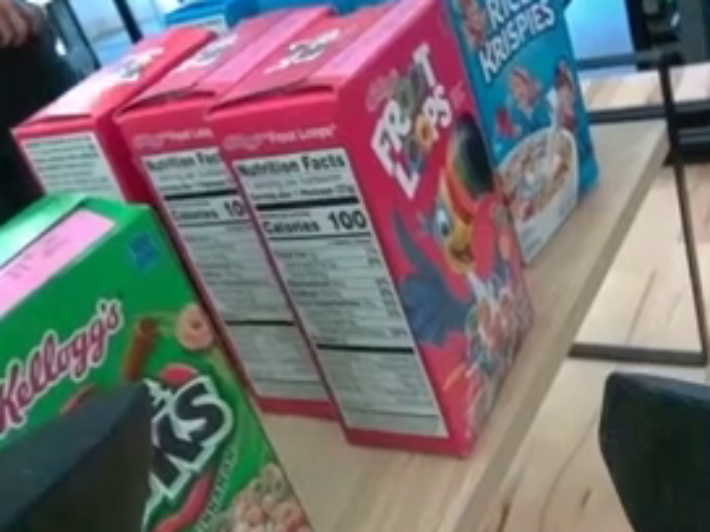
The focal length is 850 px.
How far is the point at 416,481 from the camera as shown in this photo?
262mm

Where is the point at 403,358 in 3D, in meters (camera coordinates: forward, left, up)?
(0.250, -0.014, -0.027)

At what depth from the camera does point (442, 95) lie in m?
0.26

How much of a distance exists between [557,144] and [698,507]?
286 mm

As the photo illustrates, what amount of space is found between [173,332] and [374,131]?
0.250ft

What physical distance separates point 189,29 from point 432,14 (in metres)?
0.11

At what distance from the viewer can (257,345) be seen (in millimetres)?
290

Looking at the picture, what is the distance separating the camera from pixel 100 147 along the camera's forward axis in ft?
0.88

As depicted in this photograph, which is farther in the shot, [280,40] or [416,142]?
[280,40]

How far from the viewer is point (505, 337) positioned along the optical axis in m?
0.29

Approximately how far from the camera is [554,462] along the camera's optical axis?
18.14 inches

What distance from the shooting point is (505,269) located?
0.967ft

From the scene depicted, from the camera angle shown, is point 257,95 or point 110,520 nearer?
point 110,520

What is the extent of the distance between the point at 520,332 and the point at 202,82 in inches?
5.56

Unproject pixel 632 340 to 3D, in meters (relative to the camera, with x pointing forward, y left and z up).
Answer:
(0.533, -0.170, -0.046)

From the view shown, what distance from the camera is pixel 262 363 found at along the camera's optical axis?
295 millimetres

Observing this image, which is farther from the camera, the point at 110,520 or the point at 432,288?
the point at 432,288

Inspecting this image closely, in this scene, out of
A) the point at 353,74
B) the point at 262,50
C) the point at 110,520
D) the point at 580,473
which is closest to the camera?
the point at 110,520

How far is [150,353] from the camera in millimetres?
185

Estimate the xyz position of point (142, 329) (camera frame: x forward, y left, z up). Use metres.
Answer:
(0.183, 0.047, -0.014)

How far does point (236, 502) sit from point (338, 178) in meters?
0.09

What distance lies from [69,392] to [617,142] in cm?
31.9

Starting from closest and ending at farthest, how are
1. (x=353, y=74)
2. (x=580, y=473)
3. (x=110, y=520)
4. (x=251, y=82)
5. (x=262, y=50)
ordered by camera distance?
1. (x=110, y=520)
2. (x=353, y=74)
3. (x=251, y=82)
4. (x=262, y=50)
5. (x=580, y=473)
